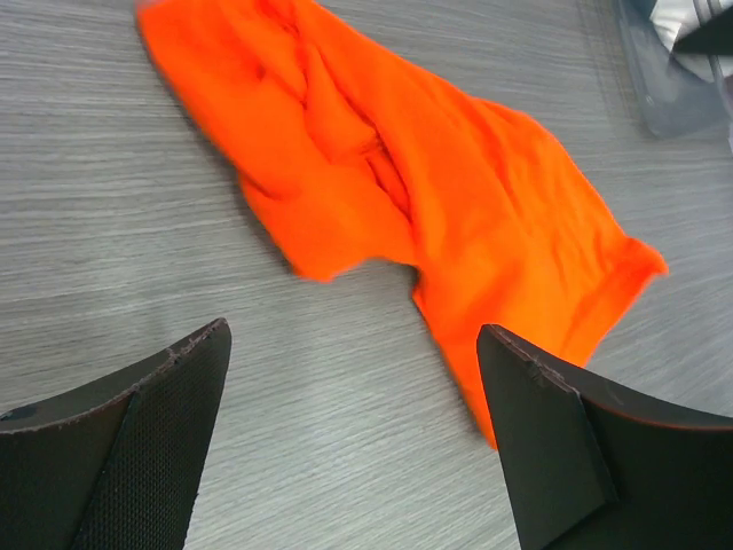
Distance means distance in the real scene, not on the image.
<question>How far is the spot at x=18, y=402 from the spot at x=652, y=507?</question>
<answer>My estimate is 22.7 centimeters.</answer>
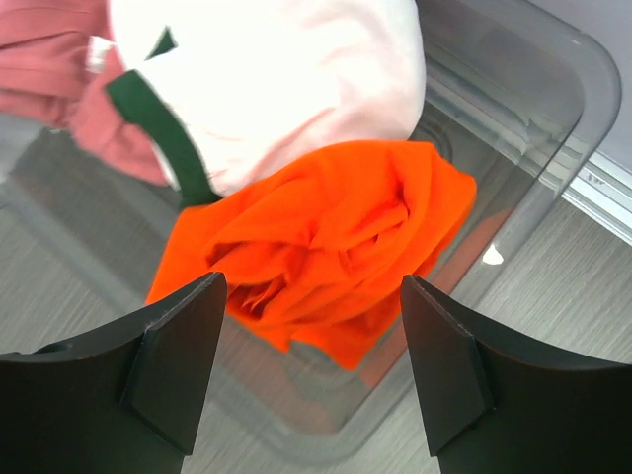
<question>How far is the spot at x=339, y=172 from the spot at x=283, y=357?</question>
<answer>My estimate is 17.6 centimeters.</answer>
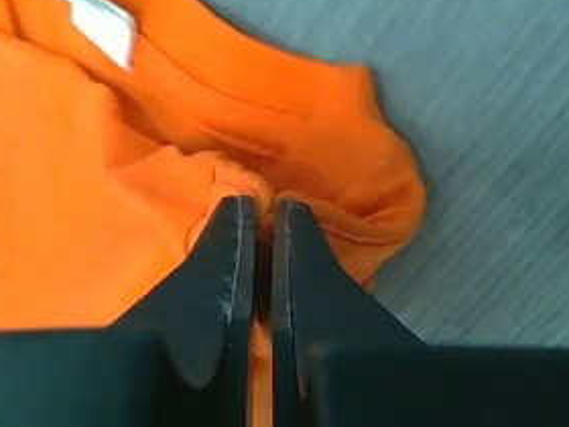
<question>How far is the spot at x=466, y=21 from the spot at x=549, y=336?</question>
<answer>My estimate is 6.8 centimeters.</answer>
